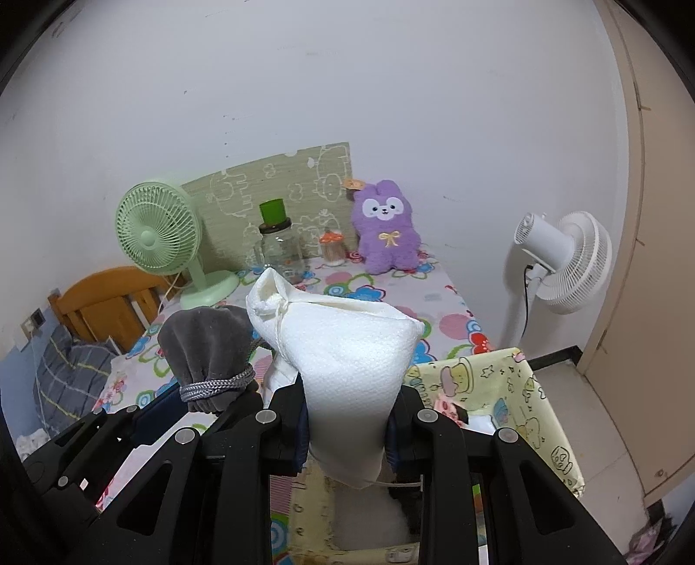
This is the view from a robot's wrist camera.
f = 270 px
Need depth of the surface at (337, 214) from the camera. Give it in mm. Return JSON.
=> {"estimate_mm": 650}
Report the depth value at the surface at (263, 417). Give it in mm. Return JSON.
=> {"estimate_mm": 76}
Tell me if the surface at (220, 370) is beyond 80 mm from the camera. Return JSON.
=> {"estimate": true}
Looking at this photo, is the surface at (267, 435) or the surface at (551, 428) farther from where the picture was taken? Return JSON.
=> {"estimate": "surface at (551, 428)"}
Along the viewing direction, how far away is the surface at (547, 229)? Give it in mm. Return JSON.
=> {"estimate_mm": 491}
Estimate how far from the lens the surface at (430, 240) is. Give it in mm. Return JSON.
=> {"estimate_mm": 686}
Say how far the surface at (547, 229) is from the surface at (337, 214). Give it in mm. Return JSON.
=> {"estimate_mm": 530}
